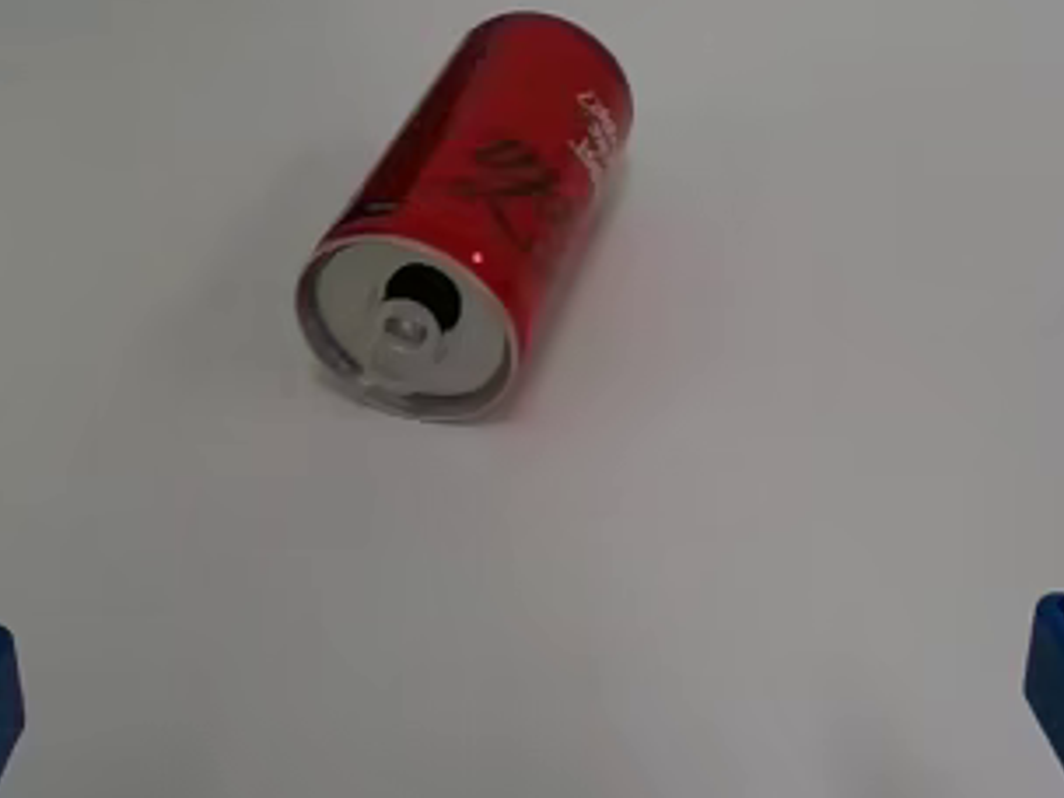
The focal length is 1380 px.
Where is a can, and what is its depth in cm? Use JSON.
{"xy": [474, 211], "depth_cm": 29.9}
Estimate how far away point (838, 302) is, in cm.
34.4
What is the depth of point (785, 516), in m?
0.290
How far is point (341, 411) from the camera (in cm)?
32.0
